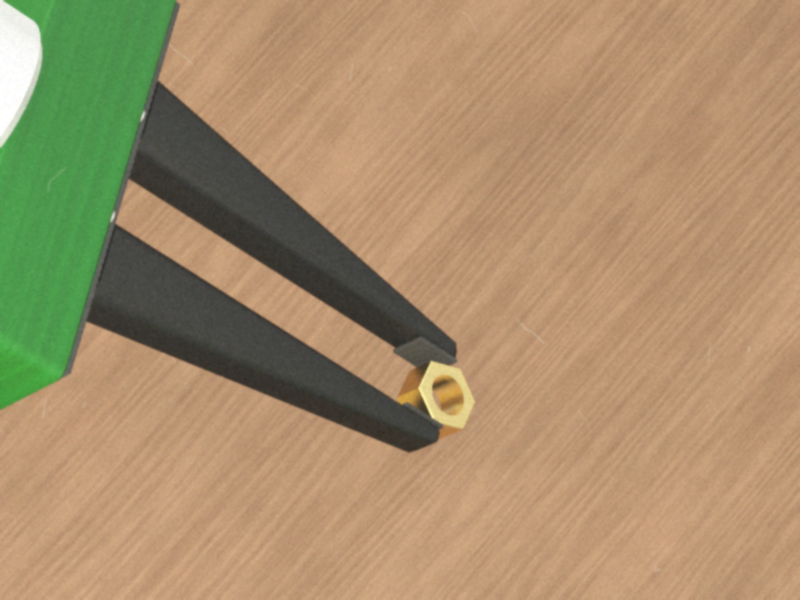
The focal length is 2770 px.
Input: Depth check: which is nearer the camera, the point at x=156, y=7 or the point at x=643, y=56?
Output: point at x=156, y=7
Input: Say whether the nut seen at x=446, y=390 is located less than 20 inches from the camera that shot this.
Output: nope
Input: Of the point at x=274, y=350 and the point at x=769, y=142, which sits deeper in the scene?
Output: point at x=769, y=142
Input: Could you estimate how far the point at x=71, y=559 is from the camera (inches)? Round it. Digits only.
Output: 39
Input: Say the depth of the point at x=371, y=53. Measure in inches. Round it. Digits only.
Output: 41
Input: Please estimate how far the point at x=274, y=350 lies from the nut seen at x=446, y=390. Measure in inches. Round it. Digits only.
Output: 3
Input: Roughly how far is the point at x=71, y=559 from the point at x=769, y=142 in the actual scene (inches)? Round it. Digits only.
Output: 12
Input: What distance separates the point at x=308, y=420 from the camera (inches)? Round it. Digits only.
Output: 39
